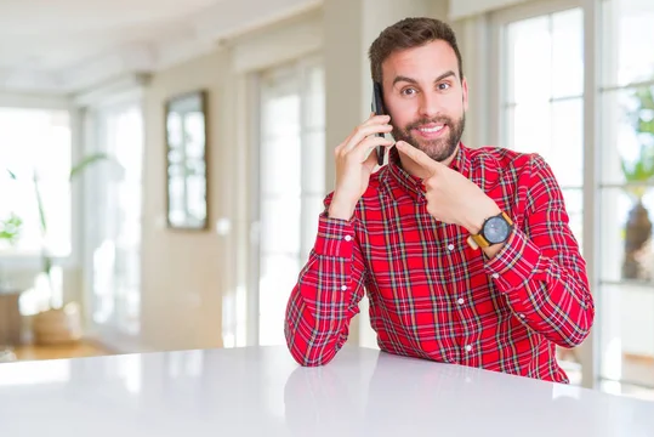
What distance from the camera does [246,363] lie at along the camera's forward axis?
1.48 m

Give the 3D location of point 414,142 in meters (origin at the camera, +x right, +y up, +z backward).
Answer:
(0.17, 0.14, -1.62)

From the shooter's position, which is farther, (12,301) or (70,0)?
(12,301)

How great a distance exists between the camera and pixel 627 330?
3.30 m

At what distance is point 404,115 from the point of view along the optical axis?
5.33 ft

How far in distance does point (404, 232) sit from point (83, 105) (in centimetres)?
740

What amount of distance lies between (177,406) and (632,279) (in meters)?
2.53

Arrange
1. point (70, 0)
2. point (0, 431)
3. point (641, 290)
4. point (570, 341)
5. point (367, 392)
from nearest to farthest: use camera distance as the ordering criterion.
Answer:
point (0, 431) → point (367, 392) → point (570, 341) → point (641, 290) → point (70, 0)

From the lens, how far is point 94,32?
6.56 meters

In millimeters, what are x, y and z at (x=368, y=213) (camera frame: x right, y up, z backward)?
(84, 11, -1726)

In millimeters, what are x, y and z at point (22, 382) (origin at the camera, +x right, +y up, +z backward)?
(-464, -251, -1291)

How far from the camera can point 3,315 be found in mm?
7844

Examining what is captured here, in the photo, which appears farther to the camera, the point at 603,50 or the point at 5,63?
the point at 5,63

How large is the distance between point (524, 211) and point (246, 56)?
13.9 ft

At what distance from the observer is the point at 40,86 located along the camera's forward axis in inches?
333

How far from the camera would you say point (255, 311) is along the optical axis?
19.0 feet

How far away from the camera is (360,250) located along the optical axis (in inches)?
67.4

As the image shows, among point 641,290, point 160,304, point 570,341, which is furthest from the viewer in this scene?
point 160,304

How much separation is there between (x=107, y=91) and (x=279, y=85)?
2.80 m

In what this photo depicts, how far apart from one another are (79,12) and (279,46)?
5.22ft

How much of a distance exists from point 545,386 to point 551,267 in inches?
11.1

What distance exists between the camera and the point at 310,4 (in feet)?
15.3
